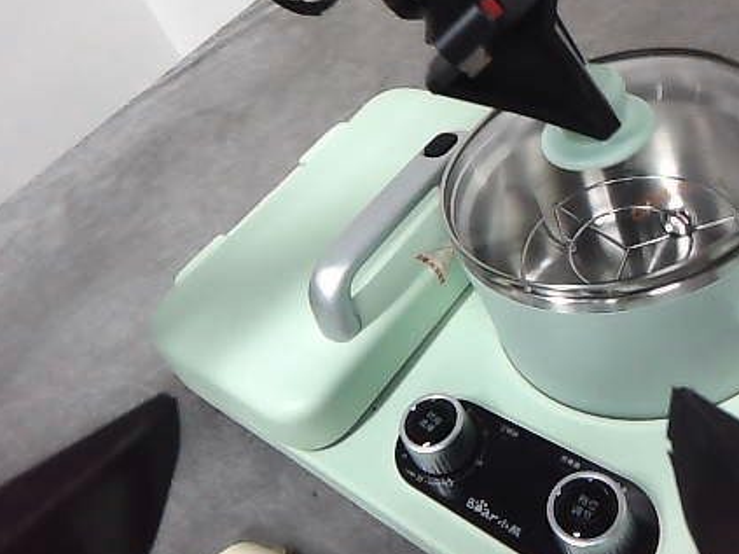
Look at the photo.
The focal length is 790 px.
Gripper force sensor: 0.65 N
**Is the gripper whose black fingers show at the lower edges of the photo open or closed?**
Open

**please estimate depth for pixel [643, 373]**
About 329 millimetres from the camera.

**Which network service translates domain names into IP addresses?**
DNS (Domain Name System)

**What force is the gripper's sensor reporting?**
The gripper's force sensor reports 0.65 N.

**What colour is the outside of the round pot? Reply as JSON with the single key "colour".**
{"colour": "light green"}

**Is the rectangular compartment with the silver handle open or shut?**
Shut

